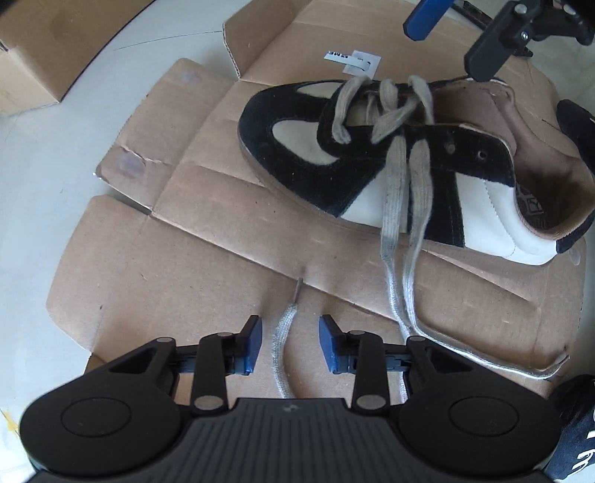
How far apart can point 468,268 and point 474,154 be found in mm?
101

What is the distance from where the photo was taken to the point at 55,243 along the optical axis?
8.41 inches

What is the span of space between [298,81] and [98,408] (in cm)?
26.8

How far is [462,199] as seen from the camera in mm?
111

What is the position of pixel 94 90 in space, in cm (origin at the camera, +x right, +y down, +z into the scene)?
(-28.2, -23.9, 26.9)

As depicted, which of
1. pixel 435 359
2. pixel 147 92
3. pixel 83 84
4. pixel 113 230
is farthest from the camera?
pixel 83 84

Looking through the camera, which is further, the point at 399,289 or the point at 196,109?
the point at 196,109

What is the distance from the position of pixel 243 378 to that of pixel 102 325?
122mm

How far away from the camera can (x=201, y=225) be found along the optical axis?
0.636ft

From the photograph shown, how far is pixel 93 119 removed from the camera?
0.821 feet

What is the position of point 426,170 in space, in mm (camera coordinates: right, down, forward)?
(63, -39, 112)

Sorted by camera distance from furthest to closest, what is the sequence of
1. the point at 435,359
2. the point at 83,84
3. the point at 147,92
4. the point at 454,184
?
1. the point at 83,84
2. the point at 147,92
3. the point at 454,184
4. the point at 435,359

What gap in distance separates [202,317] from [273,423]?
138mm

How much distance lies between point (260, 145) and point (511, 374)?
9.60 inches

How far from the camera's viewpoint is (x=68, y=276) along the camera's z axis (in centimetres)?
18.0

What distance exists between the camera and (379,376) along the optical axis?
73 mm

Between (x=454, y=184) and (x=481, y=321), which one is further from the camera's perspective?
(x=481, y=321)

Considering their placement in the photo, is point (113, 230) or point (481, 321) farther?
point (113, 230)

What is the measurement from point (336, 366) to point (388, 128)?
113 mm

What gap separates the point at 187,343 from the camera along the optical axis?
0.572ft

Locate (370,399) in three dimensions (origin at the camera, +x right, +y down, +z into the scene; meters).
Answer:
(0.020, 0.036, 0.060)

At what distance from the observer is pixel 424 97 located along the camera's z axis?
0.363ft

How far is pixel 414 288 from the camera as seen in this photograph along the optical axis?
0.556 feet
